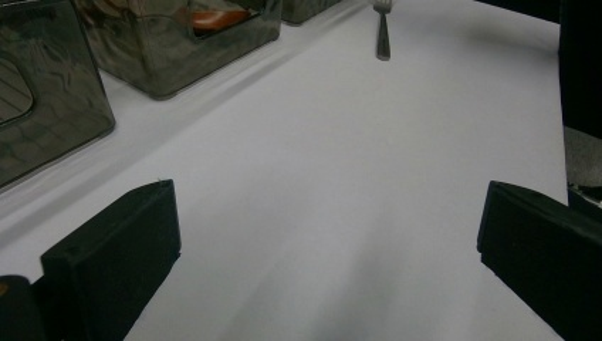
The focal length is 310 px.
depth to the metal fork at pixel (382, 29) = 0.34 m
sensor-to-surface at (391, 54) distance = 0.31 m
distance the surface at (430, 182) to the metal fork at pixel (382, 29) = 0.22 m
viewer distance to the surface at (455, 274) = 0.15 m
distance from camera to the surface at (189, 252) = 0.14 m
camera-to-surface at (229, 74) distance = 0.25 m
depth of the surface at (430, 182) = 0.20 m
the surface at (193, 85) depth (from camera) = 0.23 m
